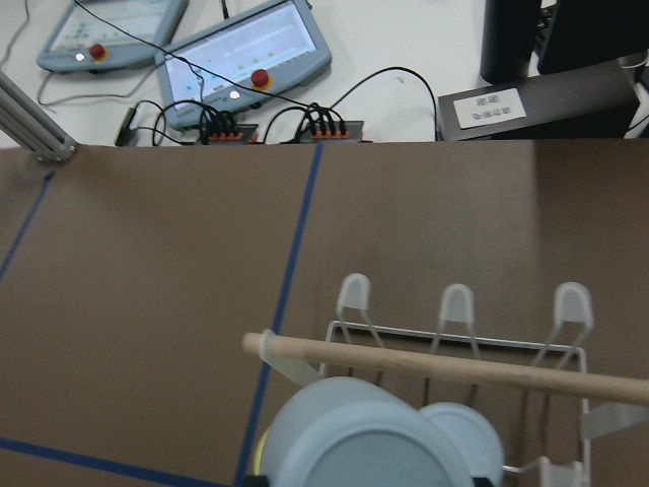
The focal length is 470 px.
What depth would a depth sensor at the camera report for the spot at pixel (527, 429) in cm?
39.6 cm
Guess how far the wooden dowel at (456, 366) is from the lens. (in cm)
26.4 cm
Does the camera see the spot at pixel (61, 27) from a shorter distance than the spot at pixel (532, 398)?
no
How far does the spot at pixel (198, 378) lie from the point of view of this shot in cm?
48.6 cm
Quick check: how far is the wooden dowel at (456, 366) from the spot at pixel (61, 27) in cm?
112.8 cm
